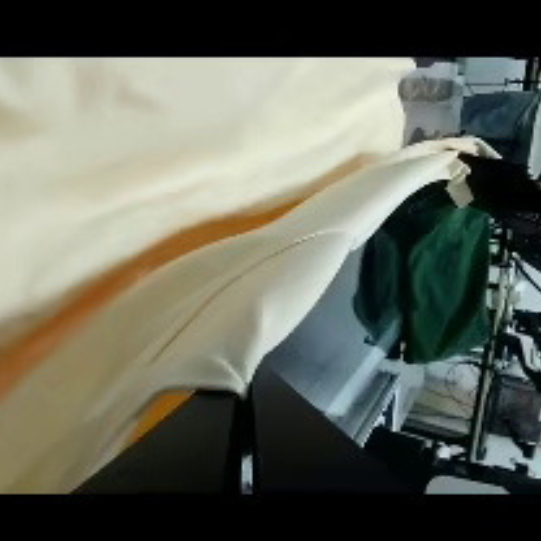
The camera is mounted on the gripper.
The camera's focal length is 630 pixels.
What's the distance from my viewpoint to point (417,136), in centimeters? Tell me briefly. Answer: From where the picture was taken, point (417,136) is about 93.9 cm away.
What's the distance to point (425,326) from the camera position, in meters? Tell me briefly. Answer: Seen from the camera, point (425,326) lies at a depth of 1.031 m.
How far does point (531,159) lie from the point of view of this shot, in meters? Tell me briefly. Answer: Relative to the camera, point (531,159) sits at a depth of 2.310 m.
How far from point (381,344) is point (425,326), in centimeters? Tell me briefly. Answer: The vector from point (425,326) to point (381,344) has a length of 15.3 cm.
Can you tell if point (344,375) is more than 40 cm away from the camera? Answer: yes
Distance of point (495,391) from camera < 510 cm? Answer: yes
